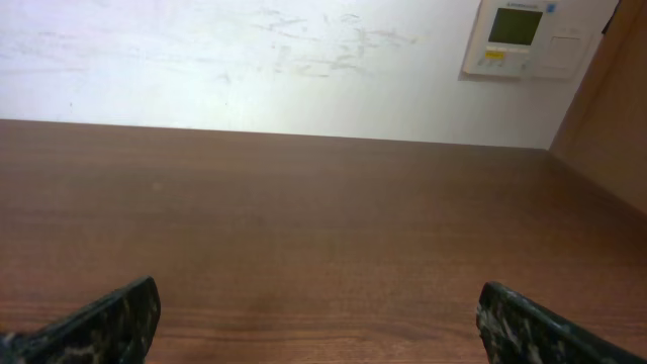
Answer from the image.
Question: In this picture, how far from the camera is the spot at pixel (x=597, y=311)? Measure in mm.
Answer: 321 mm

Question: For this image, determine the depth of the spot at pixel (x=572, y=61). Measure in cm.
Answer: 59 cm

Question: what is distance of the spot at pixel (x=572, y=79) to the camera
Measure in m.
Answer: 0.61 m

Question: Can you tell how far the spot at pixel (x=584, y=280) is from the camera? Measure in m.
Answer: 0.36 m

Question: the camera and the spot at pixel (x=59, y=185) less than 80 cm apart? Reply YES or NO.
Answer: YES

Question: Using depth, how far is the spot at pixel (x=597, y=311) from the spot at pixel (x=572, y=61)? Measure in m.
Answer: 0.47 m

